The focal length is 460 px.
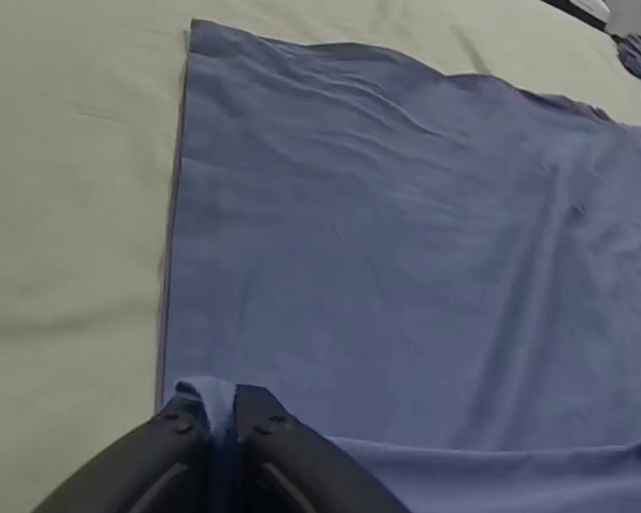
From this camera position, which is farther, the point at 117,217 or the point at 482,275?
the point at 482,275

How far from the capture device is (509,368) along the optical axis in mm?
233

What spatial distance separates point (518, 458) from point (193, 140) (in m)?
0.242

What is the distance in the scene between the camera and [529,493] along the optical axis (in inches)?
6.97

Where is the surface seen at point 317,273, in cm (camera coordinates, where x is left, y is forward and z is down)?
(0.1, 23.0, 0.8)

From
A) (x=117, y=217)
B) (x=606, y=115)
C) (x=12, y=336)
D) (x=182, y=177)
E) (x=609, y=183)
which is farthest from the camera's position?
(x=606, y=115)

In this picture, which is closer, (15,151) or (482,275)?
(15,151)

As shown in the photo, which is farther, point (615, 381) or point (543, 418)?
point (615, 381)

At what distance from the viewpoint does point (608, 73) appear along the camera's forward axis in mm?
677

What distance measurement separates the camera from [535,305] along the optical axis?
0.877 feet

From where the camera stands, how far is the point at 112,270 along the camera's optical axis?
0.194 meters

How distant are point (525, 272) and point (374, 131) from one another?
0.140 metres

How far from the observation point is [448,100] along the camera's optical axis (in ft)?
1.281

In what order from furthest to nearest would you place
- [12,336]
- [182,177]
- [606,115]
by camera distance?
[606,115], [182,177], [12,336]

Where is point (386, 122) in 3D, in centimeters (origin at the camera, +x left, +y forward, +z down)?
(-5.1, 33.3, -9.7)

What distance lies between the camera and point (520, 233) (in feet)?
1.002

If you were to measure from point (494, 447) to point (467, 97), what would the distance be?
1.033ft

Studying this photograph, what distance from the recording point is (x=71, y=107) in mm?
246

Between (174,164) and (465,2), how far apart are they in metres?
0.602

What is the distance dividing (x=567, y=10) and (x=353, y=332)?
269.0 cm

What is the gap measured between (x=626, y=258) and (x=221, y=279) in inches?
12.70

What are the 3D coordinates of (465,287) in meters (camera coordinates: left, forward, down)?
(-0.082, 0.257, 0.018)

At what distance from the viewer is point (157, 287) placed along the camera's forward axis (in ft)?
0.649
